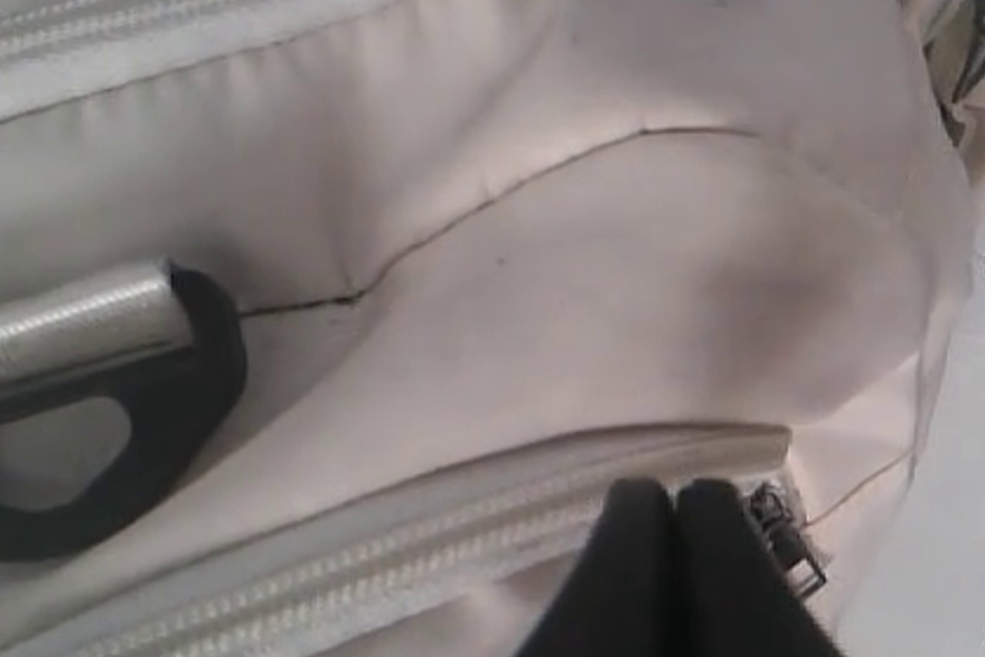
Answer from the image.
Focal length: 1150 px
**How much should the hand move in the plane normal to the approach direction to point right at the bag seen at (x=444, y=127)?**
2.9 centimetres left, 3.6 centimetres up

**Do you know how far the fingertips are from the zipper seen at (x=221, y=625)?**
4.8 centimetres

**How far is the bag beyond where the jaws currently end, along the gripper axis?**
4.3 centimetres

